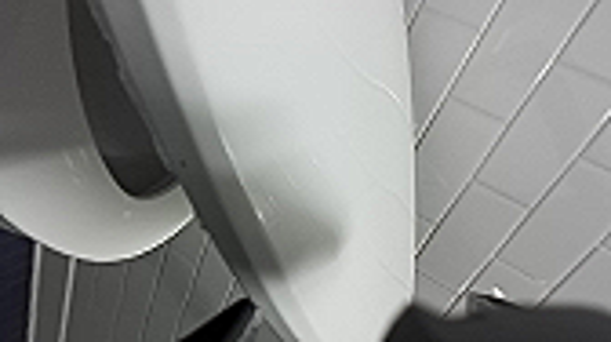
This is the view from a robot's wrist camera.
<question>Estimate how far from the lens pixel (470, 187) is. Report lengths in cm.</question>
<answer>Roughly 39.6 centimetres.</answer>
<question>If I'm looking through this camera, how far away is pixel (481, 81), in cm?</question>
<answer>Roughly 36.7 centimetres.</answer>
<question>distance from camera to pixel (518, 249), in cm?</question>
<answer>Roughly 39.1 centimetres.</answer>
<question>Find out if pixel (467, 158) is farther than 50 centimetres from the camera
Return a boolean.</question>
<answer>False</answer>
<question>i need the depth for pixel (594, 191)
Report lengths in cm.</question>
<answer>Roughly 34.9 centimetres.</answer>
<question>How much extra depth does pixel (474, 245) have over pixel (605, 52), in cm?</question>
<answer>Roughly 9.1 centimetres.</answer>
